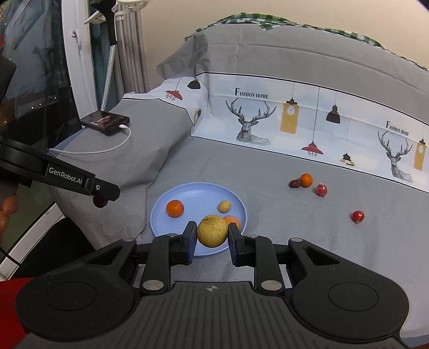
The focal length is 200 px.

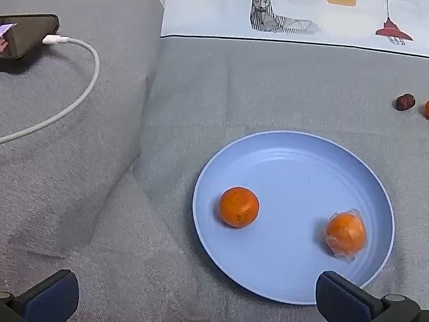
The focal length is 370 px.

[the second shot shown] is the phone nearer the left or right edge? left
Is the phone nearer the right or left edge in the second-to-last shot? left
